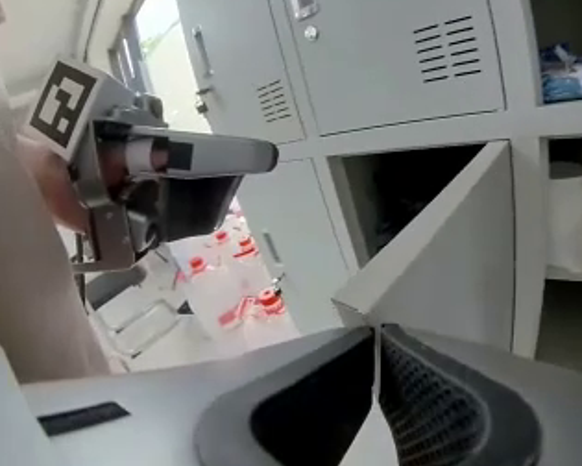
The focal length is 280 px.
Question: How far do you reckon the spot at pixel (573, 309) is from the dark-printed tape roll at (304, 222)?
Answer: No dark-printed tape roll in view

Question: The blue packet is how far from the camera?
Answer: 15.2 centimeters

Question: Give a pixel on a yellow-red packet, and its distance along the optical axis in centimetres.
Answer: Not in this picture

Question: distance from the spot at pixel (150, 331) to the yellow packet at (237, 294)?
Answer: Not visible

